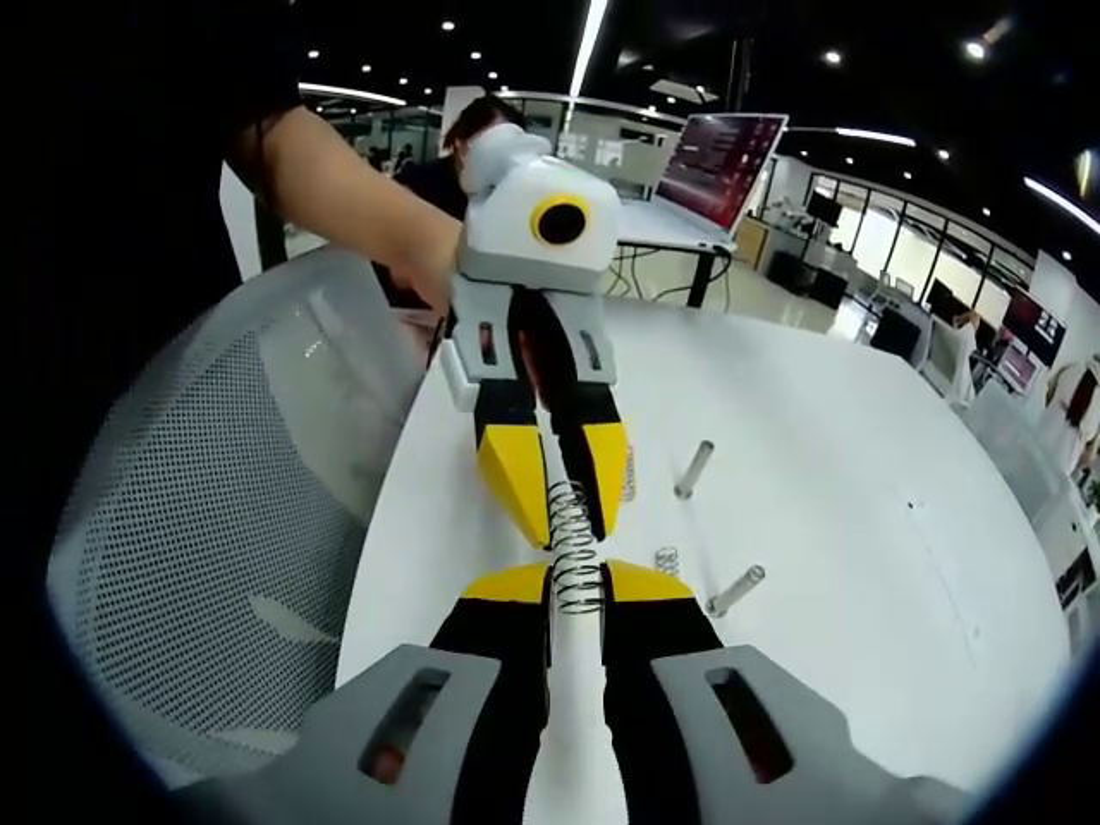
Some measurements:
how wide would u say the spring at 578,576 is
In metres, please.

About 0.015 m.

How far does the camera sit from the spring at 578,576? In metres, please.

About 0.115 m.

